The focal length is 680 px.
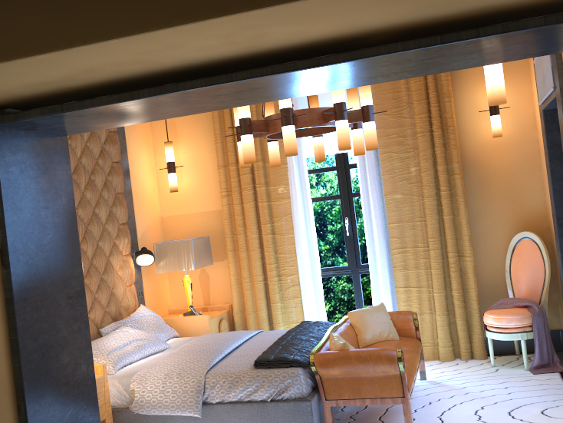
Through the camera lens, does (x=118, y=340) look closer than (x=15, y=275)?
No

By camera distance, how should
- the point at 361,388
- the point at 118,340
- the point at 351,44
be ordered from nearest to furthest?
the point at 351,44
the point at 361,388
the point at 118,340

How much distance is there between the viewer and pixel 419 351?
5.52 meters

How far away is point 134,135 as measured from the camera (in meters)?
7.00

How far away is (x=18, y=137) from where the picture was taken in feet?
10.2

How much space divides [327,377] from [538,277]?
8.38ft

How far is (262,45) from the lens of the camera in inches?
98.6

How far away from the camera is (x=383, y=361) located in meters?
4.45

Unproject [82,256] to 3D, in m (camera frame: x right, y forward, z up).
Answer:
(-1.66, 5.62, -0.37)

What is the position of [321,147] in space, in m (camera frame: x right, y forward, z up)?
(0.32, 5.44, 0.51)

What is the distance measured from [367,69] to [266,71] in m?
0.42

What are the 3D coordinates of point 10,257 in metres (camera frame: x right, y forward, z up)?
(-1.19, 2.97, -0.20)

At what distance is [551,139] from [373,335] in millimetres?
2163

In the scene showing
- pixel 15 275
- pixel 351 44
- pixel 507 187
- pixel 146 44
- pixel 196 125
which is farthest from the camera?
pixel 196 125

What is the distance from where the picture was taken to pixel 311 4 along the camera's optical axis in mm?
2072

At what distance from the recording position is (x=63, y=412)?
126 inches

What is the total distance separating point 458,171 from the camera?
6374 millimetres

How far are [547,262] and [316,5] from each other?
4701mm

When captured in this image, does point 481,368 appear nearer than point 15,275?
No

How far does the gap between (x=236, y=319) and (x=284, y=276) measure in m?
0.68

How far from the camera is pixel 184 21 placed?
2123mm

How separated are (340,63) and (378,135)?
411cm
